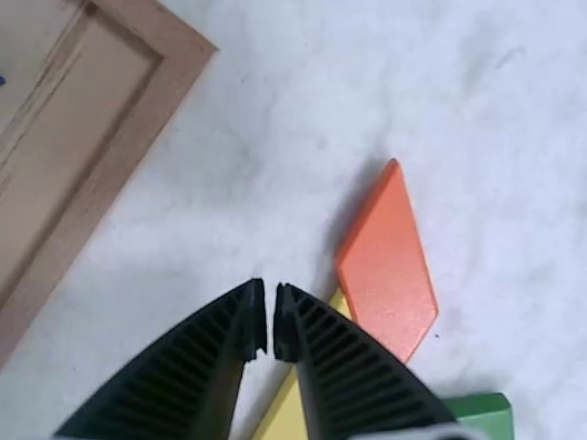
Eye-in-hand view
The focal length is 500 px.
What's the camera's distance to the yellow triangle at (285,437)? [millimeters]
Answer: 156 millimetres
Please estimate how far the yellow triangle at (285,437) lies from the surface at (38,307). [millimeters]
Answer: 86 millimetres
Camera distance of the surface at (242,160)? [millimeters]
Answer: 145 millimetres
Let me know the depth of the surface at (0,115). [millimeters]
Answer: 140 millimetres
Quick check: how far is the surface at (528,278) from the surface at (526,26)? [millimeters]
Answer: 73 millimetres
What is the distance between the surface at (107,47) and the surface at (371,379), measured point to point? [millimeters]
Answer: 109 millimetres
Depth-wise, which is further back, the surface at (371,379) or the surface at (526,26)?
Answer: The surface at (526,26)
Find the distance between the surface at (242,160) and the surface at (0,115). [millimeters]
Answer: 68 millimetres
